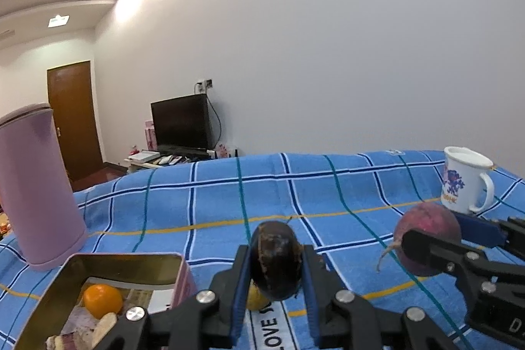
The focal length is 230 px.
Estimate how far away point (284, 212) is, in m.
0.340
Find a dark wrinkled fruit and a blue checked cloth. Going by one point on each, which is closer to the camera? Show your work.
Dark wrinkled fruit: at (274, 246), depth ≈ 10.7 cm
Blue checked cloth: at (185, 208), depth ≈ 32.9 cm
Depths: 10.7 < 32.9
Answer: dark wrinkled fruit
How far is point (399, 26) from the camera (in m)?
0.891
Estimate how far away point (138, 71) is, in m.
2.086
